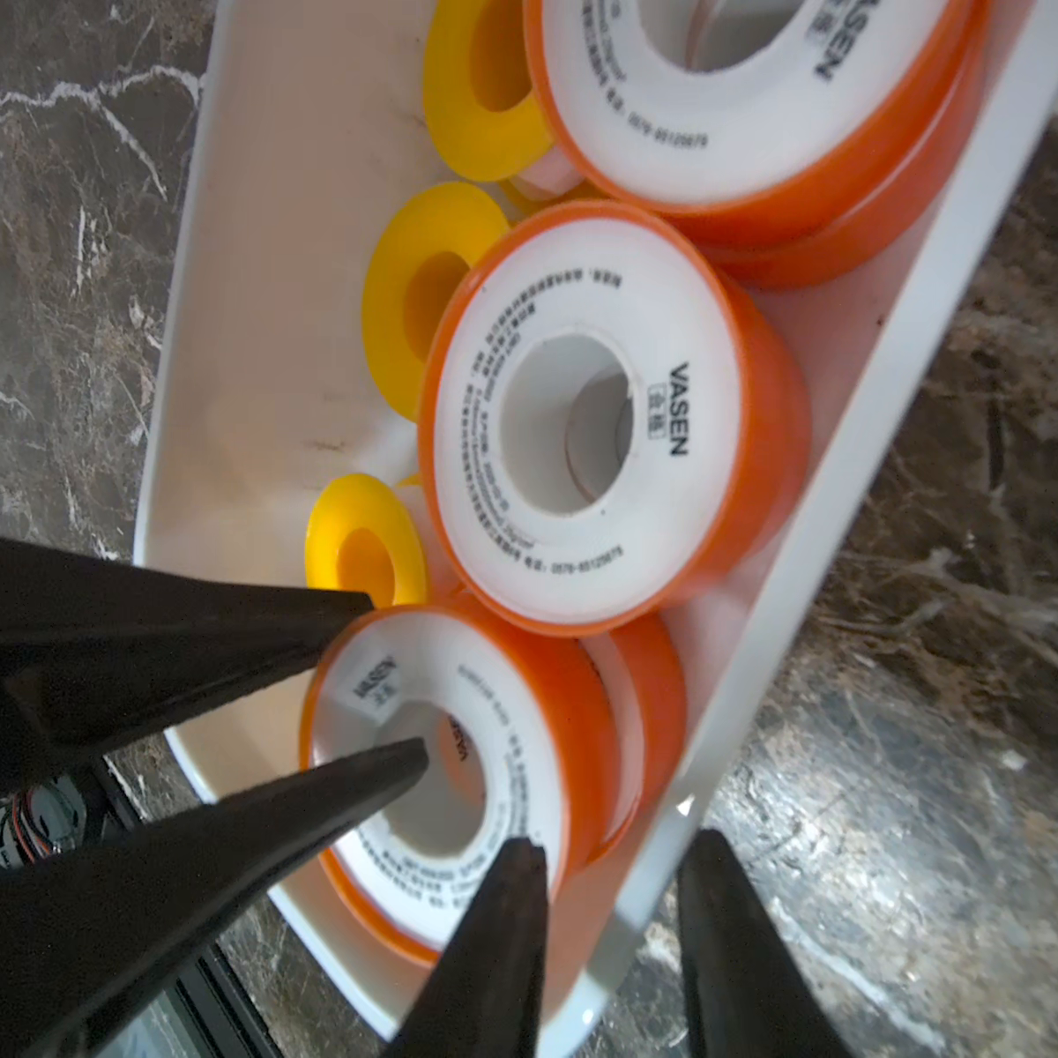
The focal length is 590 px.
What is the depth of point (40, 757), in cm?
11.7
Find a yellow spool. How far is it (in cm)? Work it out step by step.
Location: (440, 233)
Edge pixels: (373, 378), (468, 184)
Apparent size = √((468 - 373)² + (378 - 184)²) = 216 px
True size ≈ 5.5 cm
Depth = focal length · true size / apparent size = 590 · 5.5 / 216 = 15.0 cm
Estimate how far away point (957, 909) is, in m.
0.127
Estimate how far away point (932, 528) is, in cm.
12.6
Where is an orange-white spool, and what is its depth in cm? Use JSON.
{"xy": [757, 148], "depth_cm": 9.1}
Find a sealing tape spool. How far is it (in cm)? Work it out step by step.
Location: (546, 504)
Edge pixels: (469, 276), (720, 578)
Apparent size = √((720 - 469)² + (578 - 276)²) = 393 px
True size ≈ 7.5 cm
Depth = focal length · true size / apparent size = 590 · 7.5 / 393 = 11.3 cm
